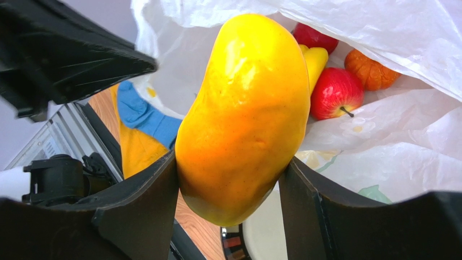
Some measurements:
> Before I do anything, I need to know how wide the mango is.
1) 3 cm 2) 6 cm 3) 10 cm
2) 6 cm
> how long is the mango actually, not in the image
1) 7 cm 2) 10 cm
2) 10 cm
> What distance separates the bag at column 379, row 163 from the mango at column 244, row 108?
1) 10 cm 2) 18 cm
2) 18 cm
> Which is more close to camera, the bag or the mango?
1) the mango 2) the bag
1) the mango
